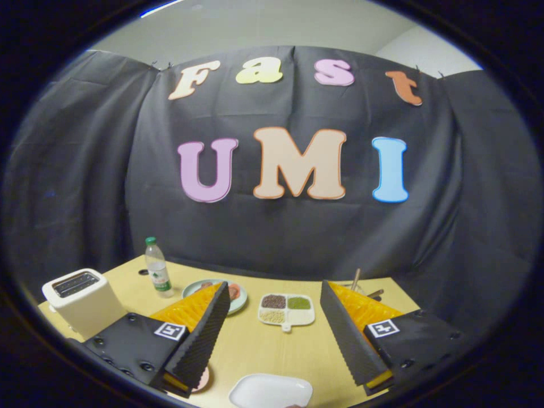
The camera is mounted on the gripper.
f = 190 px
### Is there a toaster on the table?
Yes, there is a white toaster on the left side of the table.

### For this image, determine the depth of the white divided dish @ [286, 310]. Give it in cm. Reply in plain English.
That's 45.0 cm.

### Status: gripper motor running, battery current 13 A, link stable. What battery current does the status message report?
The status message reports a battery current of 13 A.

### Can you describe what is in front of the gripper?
A light wooden table holds a white toaster, a clear plastic bottle, some plates and a white divided dish with different foods in it. Behind it hangs a dark curtain with large colorful letters on it. Two black and yellow gripper fingers reach in from the sides.

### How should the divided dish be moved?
Keep it level so nothing spills.

